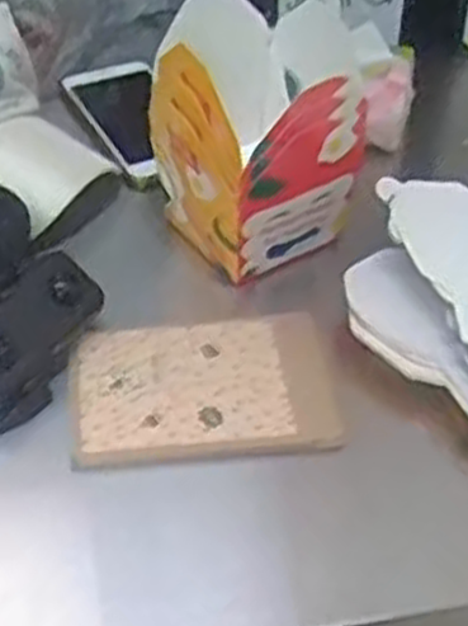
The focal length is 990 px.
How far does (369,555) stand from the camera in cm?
53.7

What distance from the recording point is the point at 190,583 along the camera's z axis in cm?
51.7

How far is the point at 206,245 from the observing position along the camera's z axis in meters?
0.678

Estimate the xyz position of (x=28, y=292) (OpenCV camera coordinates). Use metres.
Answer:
(-0.119, -0.011, 0.579)

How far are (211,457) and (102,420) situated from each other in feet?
0.224

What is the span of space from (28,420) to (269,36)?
1.043 ft

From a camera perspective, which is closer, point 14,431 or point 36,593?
point 36,593

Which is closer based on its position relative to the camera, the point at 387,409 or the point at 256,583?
the point at 256,583

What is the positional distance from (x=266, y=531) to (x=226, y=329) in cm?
14.1

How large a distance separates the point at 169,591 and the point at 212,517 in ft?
0.152

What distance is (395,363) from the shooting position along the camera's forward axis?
584mm

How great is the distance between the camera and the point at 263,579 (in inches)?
20.52

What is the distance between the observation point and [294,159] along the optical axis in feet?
2.039

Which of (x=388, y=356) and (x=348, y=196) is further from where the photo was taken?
(x=348, y=196)

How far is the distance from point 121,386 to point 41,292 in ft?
0.237

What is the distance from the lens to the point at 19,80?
74.1 centimetres

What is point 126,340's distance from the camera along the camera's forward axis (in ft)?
2.016

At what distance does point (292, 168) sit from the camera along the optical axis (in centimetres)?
62.7

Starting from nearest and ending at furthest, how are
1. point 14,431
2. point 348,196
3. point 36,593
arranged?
point 36,593 → point 14,431 → point 348,196

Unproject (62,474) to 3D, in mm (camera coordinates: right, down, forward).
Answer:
(-95, 90, 546)

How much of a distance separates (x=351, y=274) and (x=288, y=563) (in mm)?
180

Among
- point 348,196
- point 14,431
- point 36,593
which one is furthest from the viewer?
point 348,196

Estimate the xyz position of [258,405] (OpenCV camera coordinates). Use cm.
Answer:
(1.4, 5.4, 57.3)
